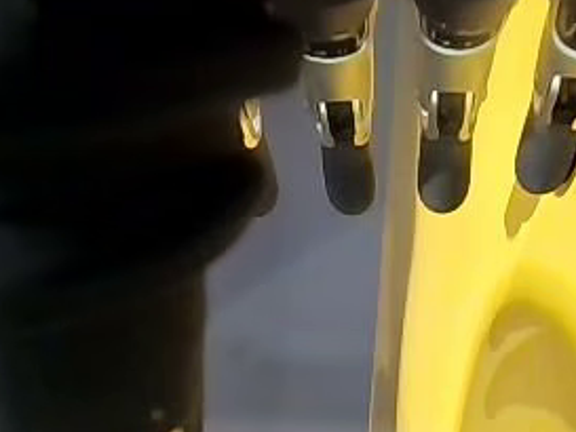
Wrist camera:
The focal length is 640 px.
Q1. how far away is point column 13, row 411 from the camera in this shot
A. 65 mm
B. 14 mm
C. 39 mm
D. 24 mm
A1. A

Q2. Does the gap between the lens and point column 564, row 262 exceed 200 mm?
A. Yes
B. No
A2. B

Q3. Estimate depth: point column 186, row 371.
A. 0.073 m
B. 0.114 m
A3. A

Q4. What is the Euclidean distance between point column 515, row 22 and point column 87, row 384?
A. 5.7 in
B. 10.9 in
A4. A

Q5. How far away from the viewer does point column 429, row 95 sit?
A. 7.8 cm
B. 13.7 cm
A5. B

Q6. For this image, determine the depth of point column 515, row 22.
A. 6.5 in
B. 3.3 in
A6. A

